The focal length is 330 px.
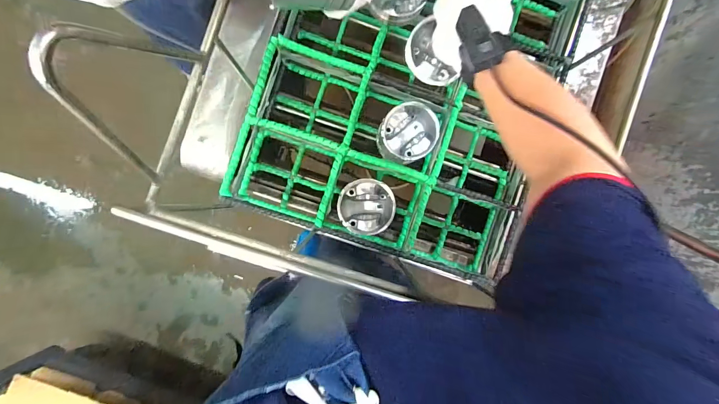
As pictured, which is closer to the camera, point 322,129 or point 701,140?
point 322,129

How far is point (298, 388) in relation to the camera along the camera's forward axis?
213 millimetres

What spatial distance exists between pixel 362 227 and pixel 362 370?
351 millimetres

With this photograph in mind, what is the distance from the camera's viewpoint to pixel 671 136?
96.0 cm

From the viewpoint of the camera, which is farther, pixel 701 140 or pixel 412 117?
pixel 701 140

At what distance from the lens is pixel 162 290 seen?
4.248 ft

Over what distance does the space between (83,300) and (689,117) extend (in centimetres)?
207.5

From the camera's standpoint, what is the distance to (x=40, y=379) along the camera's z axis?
1.021m

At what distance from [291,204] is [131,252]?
102.7cm

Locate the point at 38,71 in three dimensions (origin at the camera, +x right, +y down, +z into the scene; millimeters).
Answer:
(-187, -76, 200)

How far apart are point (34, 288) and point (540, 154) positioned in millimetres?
1749

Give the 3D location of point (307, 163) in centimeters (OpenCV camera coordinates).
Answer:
(-13.3, -9.8, 85.4)

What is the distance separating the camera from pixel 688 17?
1.013m

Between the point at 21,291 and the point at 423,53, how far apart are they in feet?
5.516

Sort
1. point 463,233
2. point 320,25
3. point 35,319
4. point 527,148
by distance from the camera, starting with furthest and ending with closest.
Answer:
point 35,319 → point 320,25 → point 463,233 → point 527,148

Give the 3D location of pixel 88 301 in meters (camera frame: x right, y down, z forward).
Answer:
(-1.007, 0.370, 1.261)

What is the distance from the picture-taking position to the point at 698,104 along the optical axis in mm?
926

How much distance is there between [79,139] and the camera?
127.7cm

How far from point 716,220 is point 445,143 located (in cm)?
77.3

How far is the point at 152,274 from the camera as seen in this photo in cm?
130.3

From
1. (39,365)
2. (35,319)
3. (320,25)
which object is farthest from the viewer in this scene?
(35,319)

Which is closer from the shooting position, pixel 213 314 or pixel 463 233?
pixel 463 233

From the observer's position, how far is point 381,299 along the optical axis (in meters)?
0.311
